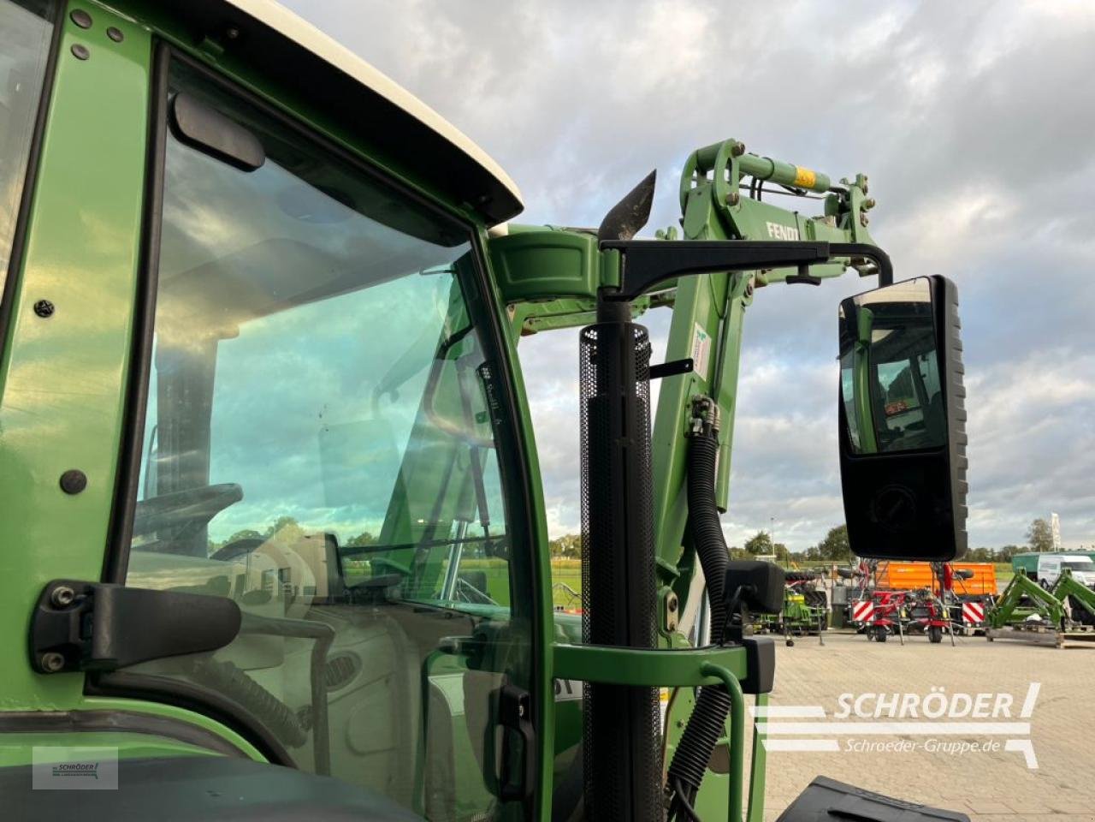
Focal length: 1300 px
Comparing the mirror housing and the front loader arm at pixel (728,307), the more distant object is the front loader arm.
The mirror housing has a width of 0.20 meters.
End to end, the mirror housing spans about 0.44 meters.
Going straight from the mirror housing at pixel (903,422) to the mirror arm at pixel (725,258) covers 0.38 meters.
